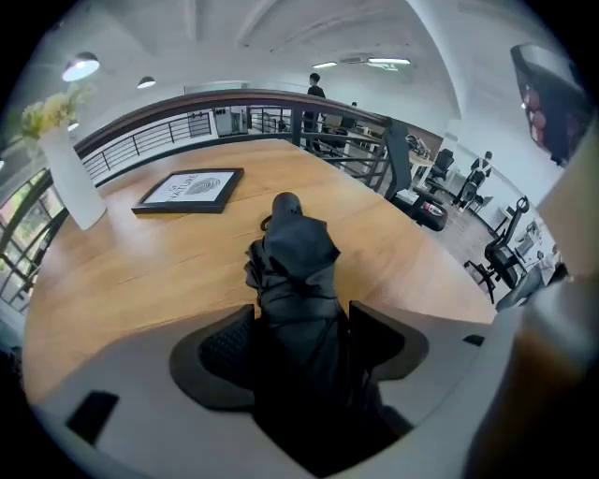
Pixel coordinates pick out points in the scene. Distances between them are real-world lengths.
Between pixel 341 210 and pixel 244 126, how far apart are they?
22.643ft

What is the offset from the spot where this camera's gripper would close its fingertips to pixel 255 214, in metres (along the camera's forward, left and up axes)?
(0.113, 0.082, 0.091)

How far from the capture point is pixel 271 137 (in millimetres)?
706

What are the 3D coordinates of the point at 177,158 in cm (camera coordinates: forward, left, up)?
(41.0, 48.6, 31.2)

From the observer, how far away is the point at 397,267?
7.18 inches

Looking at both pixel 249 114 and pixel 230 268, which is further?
pixel 249 114

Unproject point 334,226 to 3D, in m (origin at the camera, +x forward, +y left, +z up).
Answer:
(0.225, -0.055, 0.017)

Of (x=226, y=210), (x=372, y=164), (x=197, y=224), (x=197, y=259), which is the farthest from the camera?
(x=372, y=164)

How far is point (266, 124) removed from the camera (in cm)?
388.2

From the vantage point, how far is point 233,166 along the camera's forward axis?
35.5 cm

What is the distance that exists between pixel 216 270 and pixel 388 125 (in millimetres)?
1531

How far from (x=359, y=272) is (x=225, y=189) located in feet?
0.896

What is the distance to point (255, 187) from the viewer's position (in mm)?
280

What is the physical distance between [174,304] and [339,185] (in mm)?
371

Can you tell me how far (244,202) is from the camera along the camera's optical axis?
9.54 inches

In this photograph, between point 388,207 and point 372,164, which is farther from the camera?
point 372,164

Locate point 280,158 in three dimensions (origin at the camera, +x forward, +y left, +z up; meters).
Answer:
(0.416, 0.065, 0.253)

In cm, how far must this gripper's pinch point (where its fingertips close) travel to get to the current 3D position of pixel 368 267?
10.9

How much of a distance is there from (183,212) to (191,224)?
4.2 centimetres

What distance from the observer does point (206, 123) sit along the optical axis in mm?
4129

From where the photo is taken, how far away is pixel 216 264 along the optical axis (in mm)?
154

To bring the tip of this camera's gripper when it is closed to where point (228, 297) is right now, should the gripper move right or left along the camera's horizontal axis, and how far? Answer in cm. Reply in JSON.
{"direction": "left", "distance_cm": 8.2}

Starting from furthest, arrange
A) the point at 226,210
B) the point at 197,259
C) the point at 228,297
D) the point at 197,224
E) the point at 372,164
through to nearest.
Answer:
the point at 372,164, the point at 226,210, the point at 197,224, the point at 197,259, the point at 228,297

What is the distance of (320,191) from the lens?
298 mm
